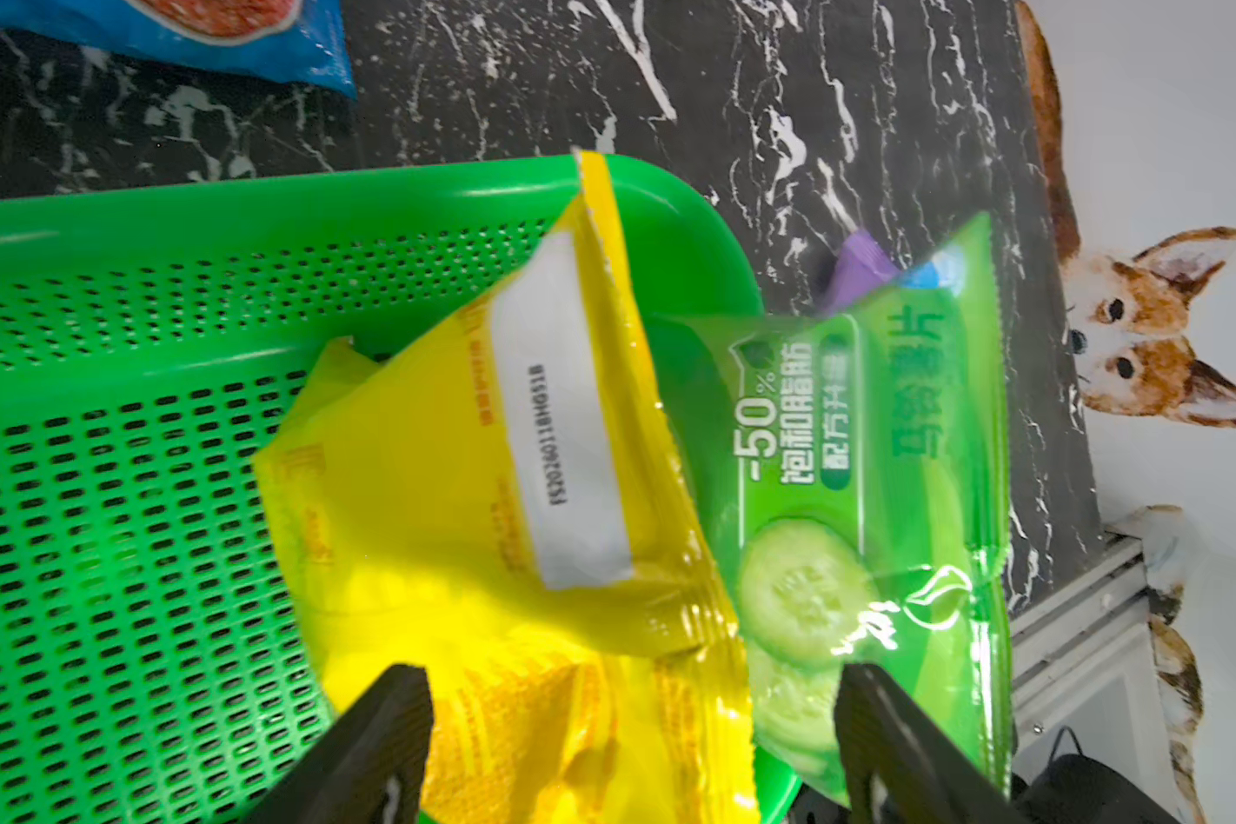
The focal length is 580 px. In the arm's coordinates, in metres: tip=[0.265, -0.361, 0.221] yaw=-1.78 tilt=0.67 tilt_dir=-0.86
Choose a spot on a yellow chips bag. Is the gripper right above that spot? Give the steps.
Yellow chips bag: pixel (492, 549)
Going straight down, the gripper lands at: (584, 636)
Offset right in the image ≈ -0.017 m
Offset up in the image ≈ 0.016 m
Image right, in the arm's axes = (cos(yaw), sin(yaw)) = (cos(-1.78), sin(-1.78)) = (-0.208, -0.978)
Image up, in the arm's axes = (-sin(yaw), cos(yaw)) = (0.978, -0.208)
Move = offset right × image right + offset up × image up = -0.017 × (-0.208, -0.978) + 0.016 × (0.978, -0.208) = (0.019, 0.013) m
Target = tip + move = (0.265, -0.361) + (0.019, 0.013) = (0.284, -0.348) m
Distance to move = √(0.019² + 0.013²) = 0.023 m
Lined up (within 0.02 m)? 0.023 ≥ 0.02, so no
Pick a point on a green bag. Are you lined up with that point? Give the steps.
Green bag: pixel (840, 423)
Going straight down, the gripper lands at: (584, 636)
Offset right in the image ≈ 0.076 m
Offset up in the image ≈ 0.039 m
Image right, in the arm's axes = (cos(yaw), sin(yaw)) = (cos(-1.78), sin(-1.78)) = (-0.208, -0.978)
Image up, in the arm's axes = (-sin(yaw), cos(yaw)) = (0.978, -0.208)
Move = offset right × image right + offset up × image up = 0.076 × (-0.208, -0.978) + 0.039 × (0.978, -0.208) = (0.022, -0.082) m
Target = tip + move = (0.265, -0.361) + (0.022, -0.082) = (0.287, -0.443) m
Distance to move = √(0.022² + (-0.082)²) = 0.085 m
Lined up (within 0.02 m)? 0.085 ≥ 0.02, so no
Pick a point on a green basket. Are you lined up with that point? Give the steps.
Green basket: pixel (75, 698)
Going straight down, the gripper lands at: (584, 636)
Offset right in the image ≈ -0.138 m
Offset up in the image ≈ -0.060 m
Image right, in the arm's axes = (cos(yaw), sin(yaw)) = (cos(-1.78), sin(-1.78)) = (-0.208, -0.978)
Image up, in the arm's axes = (-sin(yaw), cos(yaw)) = (0.978, -0.208)
Move = offset right × image right + offset up × image up = -0.138 × (-0.208, -0.978) + (-0.060) × (0.978, -0.208) = (-0.030, 0.147) m
Target = tip + move = (0.265, -0.361) + (-0.030, 0.147) = (0.235, -0.214) m
Distance to move = √((-0.030)² + 0.147²) = 0.150 m
Lined up (within 0.02 m)? 0.150 ≥ 0.02, so no
